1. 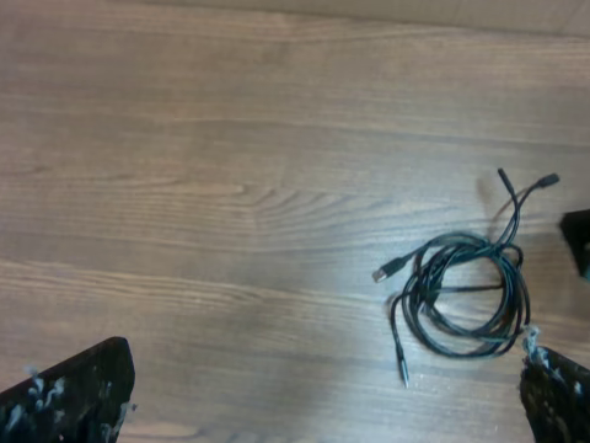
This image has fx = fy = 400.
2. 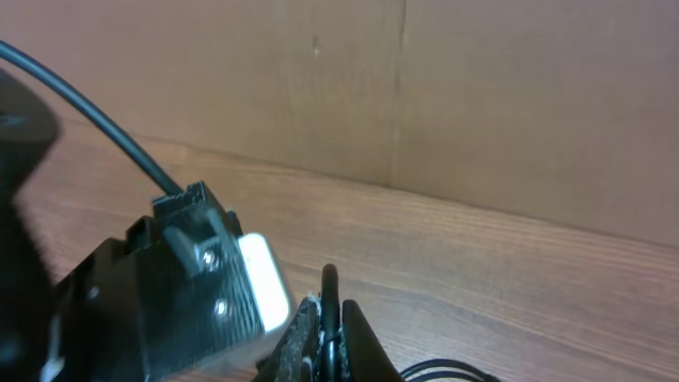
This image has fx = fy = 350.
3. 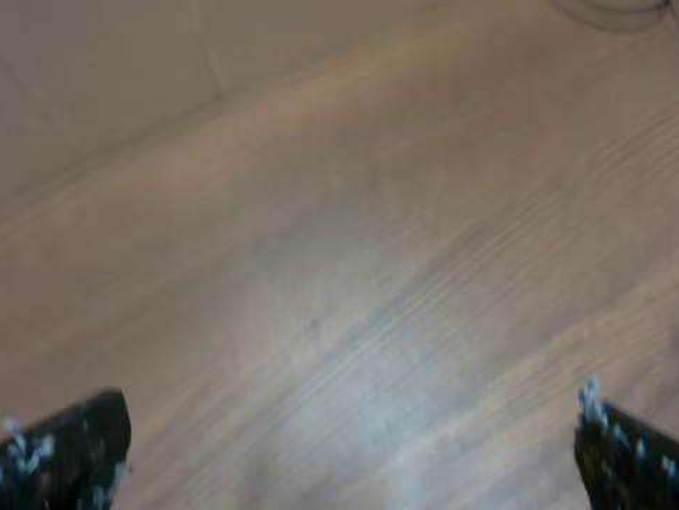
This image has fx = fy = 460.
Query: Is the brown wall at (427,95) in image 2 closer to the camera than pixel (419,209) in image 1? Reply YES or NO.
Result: YES.
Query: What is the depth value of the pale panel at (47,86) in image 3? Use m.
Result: Approximately 0.387 m.
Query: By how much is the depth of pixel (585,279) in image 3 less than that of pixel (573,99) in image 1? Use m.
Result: 0.102 m.
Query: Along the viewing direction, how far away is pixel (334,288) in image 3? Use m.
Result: Approximately 0.400 m.
